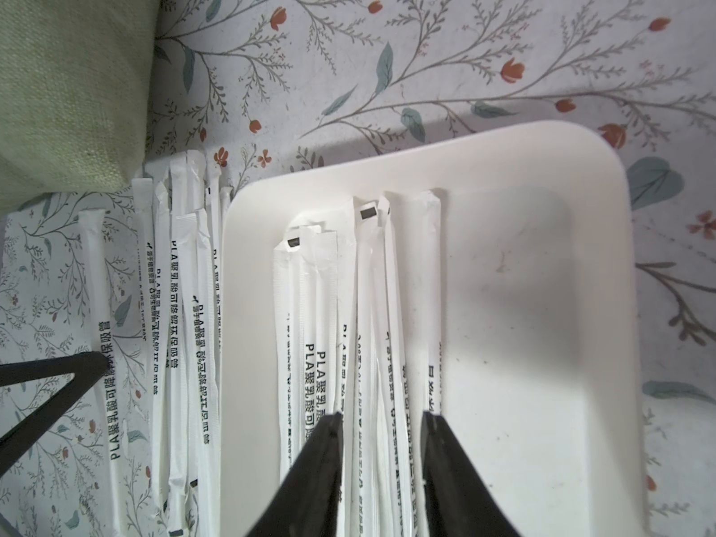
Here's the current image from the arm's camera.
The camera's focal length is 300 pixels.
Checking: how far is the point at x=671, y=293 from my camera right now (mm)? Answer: 115 millimetres
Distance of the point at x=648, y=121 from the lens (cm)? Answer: 12.0 centimetres
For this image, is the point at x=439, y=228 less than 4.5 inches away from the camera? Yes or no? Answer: No
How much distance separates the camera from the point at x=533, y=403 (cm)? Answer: 13.5 centimetres
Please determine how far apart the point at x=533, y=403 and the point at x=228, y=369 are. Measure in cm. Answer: 16.0 centimetres
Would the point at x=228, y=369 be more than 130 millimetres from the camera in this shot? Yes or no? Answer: Yes
